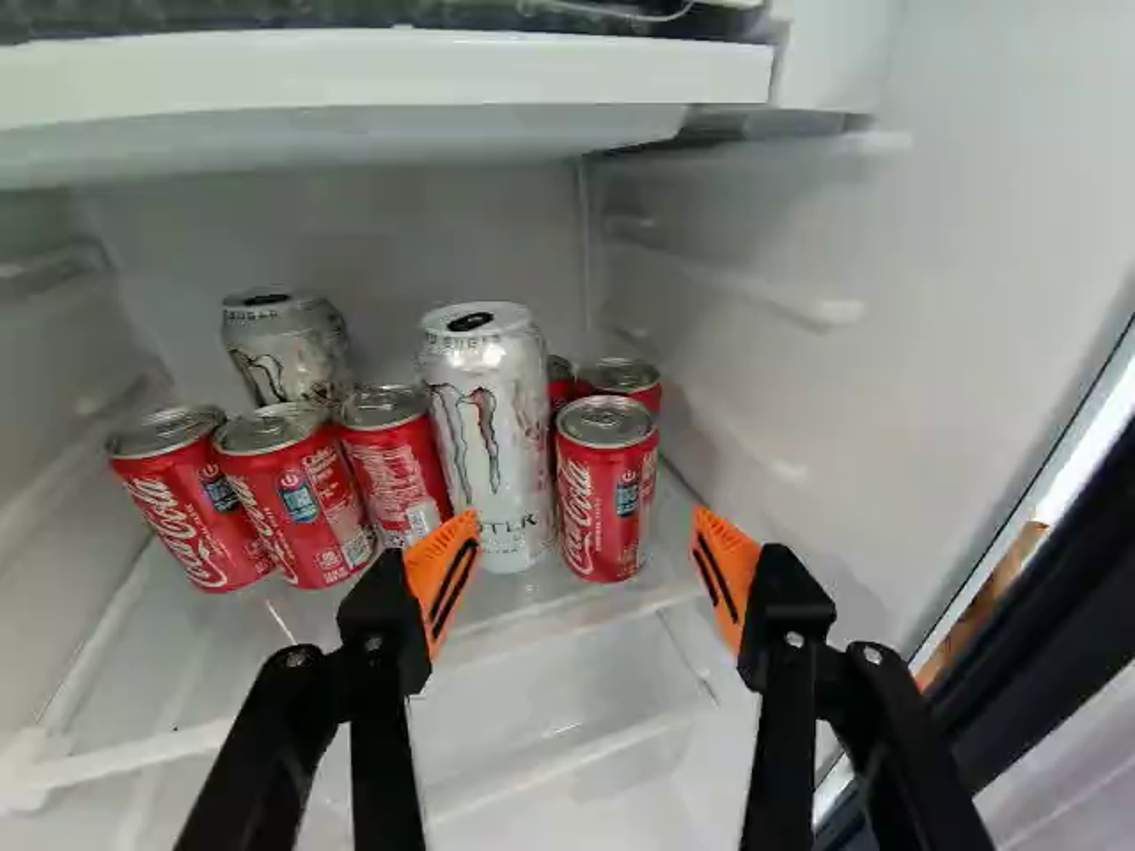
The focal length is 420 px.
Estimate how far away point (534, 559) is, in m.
0.265
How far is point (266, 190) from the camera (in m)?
0.323
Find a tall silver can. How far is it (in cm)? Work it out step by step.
Location: (486, 435)
Opposite edges: (438, 448), (549, 424)
Apparent span = sqrt((549 - 438)^2 + (448 - 424)^2) = 114 px
Actual span: about 6.0 cm
Distance = focal length * actual span / apparent span = 420 * 6.0 / 114 = 22.1 cm
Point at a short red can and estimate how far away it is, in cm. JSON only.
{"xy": [603, 488], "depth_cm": 22.0}
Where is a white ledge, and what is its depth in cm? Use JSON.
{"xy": [375, 82], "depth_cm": 10.9}
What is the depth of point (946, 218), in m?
0.138
